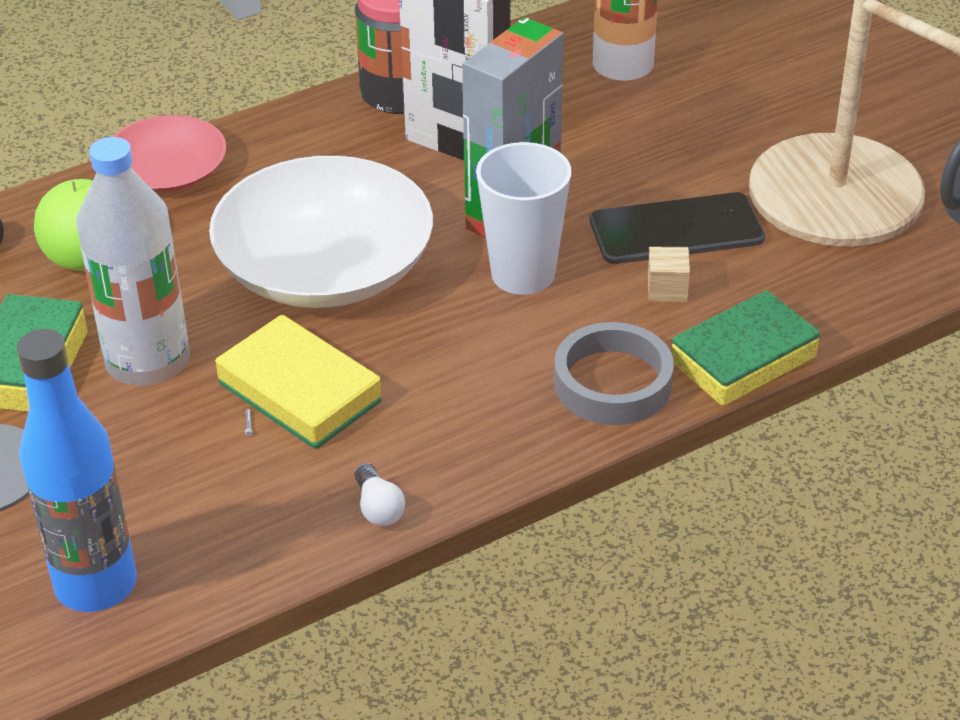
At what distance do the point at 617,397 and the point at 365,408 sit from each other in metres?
0.199

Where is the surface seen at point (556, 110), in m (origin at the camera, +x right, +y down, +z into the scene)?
(0.066, -0.214, 1.604)

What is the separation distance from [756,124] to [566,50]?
0.709 ft

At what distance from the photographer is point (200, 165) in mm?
1712

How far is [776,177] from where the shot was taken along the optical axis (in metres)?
1.673

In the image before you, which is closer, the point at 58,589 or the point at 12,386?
the point at 58,589

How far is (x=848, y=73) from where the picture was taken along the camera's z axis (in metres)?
1.582

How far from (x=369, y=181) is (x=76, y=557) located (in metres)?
0.495

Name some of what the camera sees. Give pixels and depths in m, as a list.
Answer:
- box (510, 100): 1.533 m
- bottle (131, 271): 1.423 m

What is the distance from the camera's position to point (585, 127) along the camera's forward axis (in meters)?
1.756

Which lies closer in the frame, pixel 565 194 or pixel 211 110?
pixel 565 194

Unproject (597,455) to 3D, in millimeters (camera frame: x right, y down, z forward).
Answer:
(91, 74, 1440)

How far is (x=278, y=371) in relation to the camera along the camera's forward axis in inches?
58.03

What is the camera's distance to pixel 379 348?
1.533 meters

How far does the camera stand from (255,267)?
159.6 centimetres

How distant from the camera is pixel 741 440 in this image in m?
2.554

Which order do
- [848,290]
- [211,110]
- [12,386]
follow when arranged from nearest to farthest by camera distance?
[12,386] → [848,290] → [211,110]

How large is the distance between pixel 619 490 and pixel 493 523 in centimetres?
110.3
